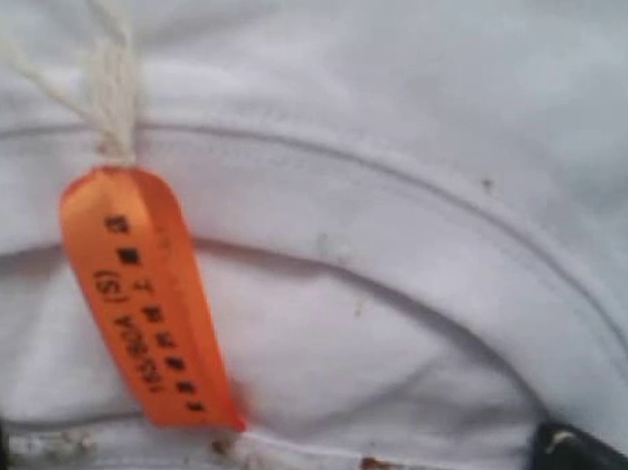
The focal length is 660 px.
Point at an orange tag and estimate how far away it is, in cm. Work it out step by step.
Pixel: (126, 237)
Opposite edges: (97, 324), (202, 287)
Apparent size = sqrt((202 - 97)^2 + (324 - 287)^2) = 111 px
Actual size ≈ 1.7 cm
Depth = focal length * actual size / apparent size = 660 * 1.7 / 111 = 10.1 cm
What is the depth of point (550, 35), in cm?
10.1
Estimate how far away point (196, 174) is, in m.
0.108
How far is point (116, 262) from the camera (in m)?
0.094
